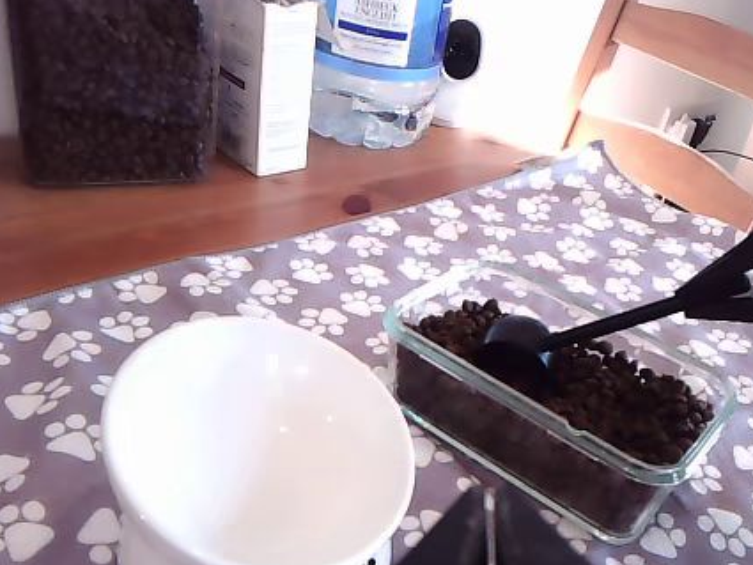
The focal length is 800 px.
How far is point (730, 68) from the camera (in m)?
0.859
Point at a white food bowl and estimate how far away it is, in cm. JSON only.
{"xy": [259, 454], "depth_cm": 36.3}
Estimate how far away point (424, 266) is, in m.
0.620
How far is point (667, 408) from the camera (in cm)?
44.8
